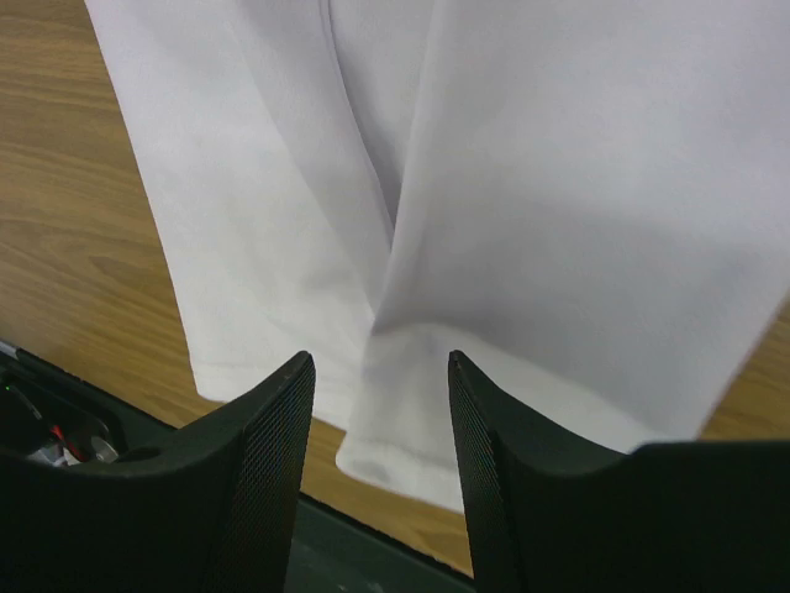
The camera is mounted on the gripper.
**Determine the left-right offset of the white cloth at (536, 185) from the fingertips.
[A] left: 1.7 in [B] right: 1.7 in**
B

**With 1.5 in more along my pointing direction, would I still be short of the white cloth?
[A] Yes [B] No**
B

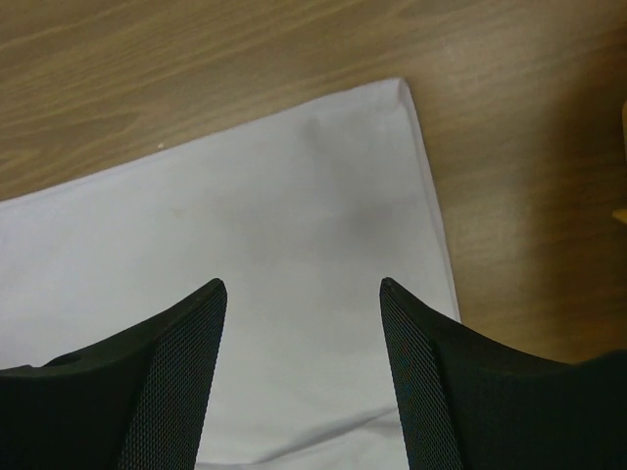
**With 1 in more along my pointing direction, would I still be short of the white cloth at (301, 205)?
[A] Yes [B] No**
A

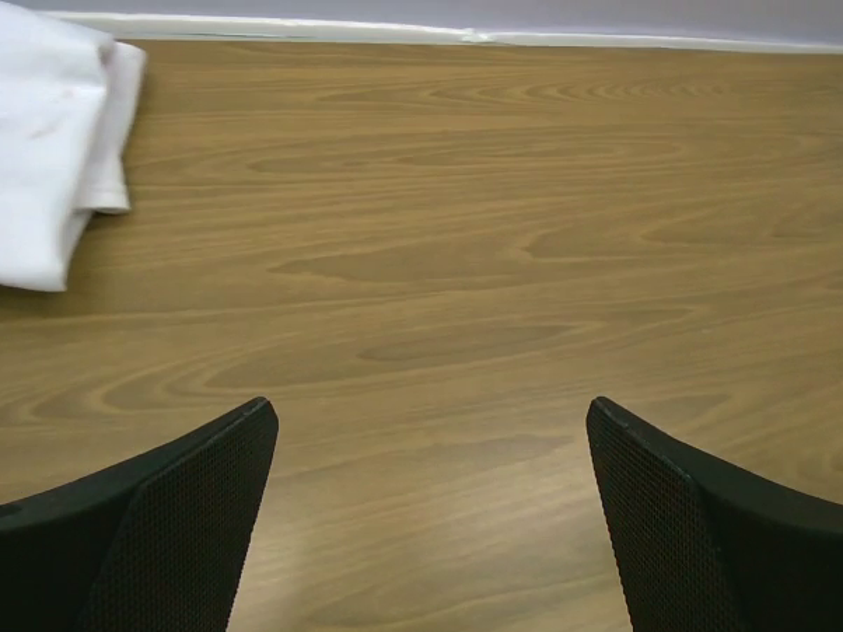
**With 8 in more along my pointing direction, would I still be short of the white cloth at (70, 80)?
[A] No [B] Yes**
B

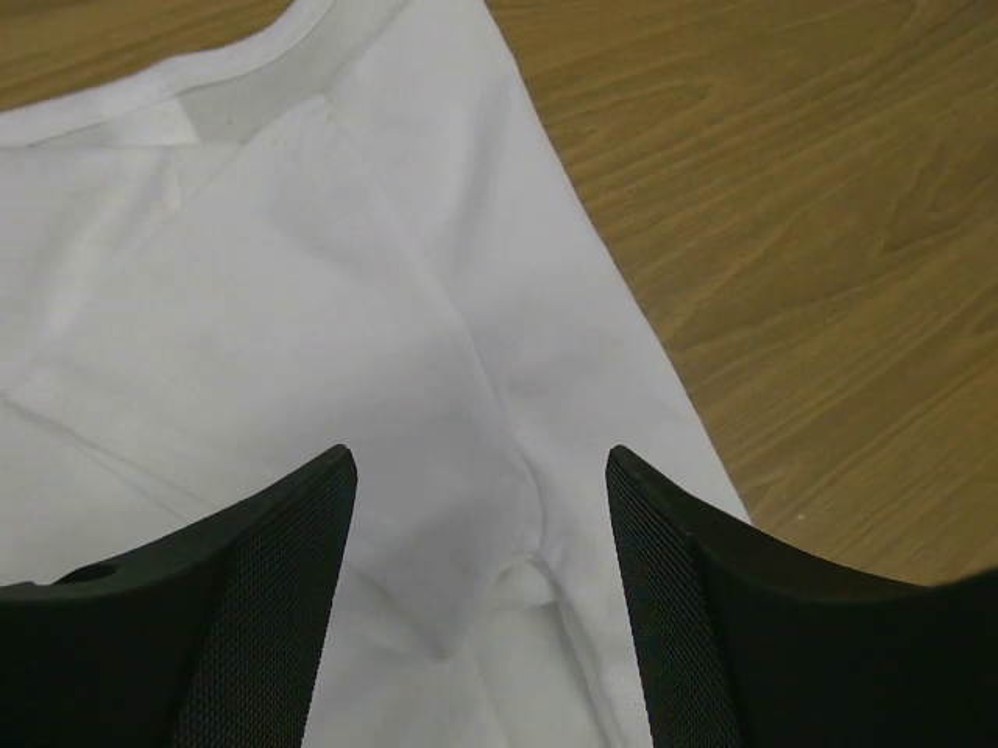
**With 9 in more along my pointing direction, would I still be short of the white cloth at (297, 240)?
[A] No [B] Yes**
A

